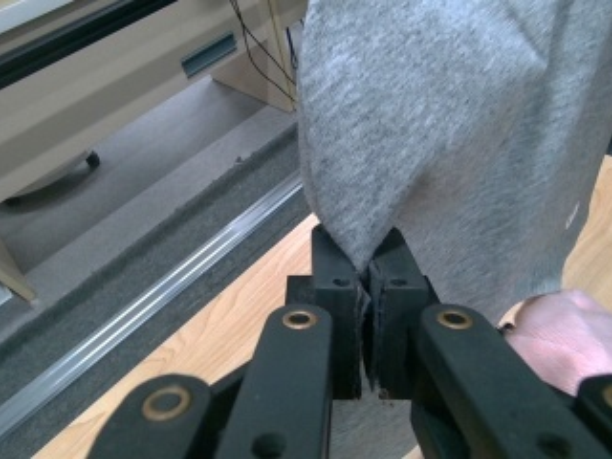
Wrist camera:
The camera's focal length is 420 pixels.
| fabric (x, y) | (467, 134) |
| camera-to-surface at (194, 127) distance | 175.0 cm |
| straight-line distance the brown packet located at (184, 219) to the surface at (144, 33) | Not found |
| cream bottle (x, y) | Not in view |
